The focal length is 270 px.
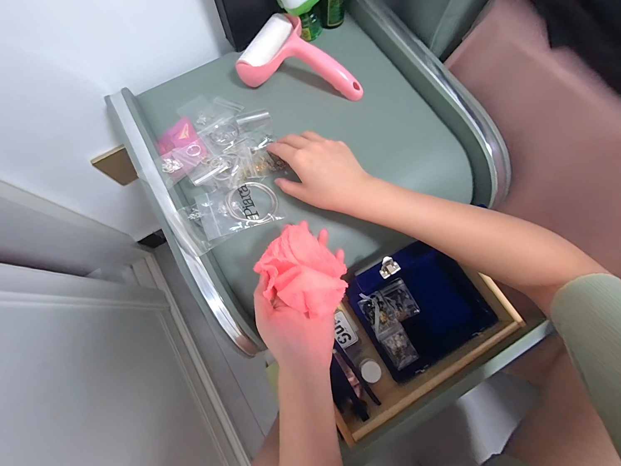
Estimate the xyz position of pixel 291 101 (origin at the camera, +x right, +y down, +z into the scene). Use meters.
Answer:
(-0.029, -0.205, 0.425)

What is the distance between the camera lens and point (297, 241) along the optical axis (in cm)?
29.4

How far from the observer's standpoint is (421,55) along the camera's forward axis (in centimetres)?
40.1

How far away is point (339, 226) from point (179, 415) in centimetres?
52.9

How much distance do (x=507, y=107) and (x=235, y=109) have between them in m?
0.382

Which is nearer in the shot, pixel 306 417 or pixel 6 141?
pixel 306 417

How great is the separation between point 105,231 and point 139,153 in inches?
16.48

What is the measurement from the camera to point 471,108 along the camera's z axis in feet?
1.239

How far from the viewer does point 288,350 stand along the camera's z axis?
0.259 metres

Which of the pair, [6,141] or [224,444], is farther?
[224,444]

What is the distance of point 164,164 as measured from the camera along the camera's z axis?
358 millimetres

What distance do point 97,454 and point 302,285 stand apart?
1.387 ft

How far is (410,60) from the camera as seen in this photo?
40.1 centimetres

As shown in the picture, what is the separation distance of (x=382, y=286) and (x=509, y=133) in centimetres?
31.0

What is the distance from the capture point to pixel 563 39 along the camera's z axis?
1.035 feet

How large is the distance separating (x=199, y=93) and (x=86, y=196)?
1.270 ft

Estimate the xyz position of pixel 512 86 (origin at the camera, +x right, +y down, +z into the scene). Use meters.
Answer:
(0.268, -0.195, 0.363)

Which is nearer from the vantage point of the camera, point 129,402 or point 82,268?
point 129,402

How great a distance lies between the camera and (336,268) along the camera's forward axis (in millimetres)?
303

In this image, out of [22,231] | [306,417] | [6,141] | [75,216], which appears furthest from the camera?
[75,216]

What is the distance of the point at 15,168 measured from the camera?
18.29 inches

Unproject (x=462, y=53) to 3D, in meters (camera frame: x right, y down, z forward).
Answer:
(0.224, -0.264, 0.402)

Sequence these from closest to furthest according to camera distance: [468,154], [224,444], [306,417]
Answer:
[306,417], [468,154], [224,444]
